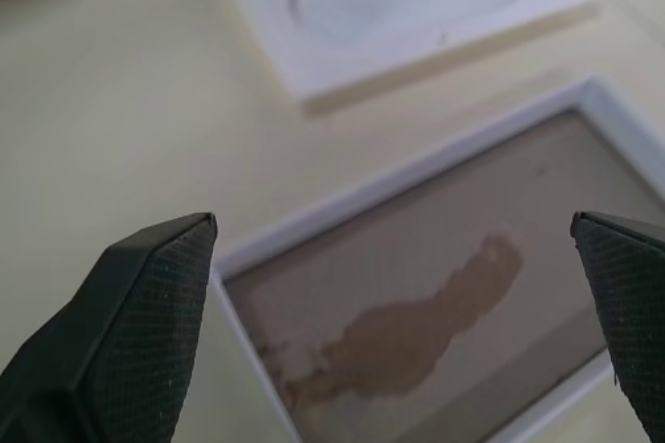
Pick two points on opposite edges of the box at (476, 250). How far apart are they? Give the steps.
True span ~ 9.2 cm
Edge pixels: (426, 153), (561, 412)
Span in the image = sqrt((561 - 426)**2 + (412 - 153)**2) = 292 px
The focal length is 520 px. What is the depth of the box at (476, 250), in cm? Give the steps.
Depth = focal length * true span / span in the image = 520 * 9.2 / 292 = 16.4 cm
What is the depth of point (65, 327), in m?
0.061
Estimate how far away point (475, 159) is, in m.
0.197
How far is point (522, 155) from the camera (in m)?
0.199
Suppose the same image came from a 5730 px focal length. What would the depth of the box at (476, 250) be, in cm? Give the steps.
Depth = focal length * true span / span in the image = 5730 * 9.2 / 292 = 180.5 cm
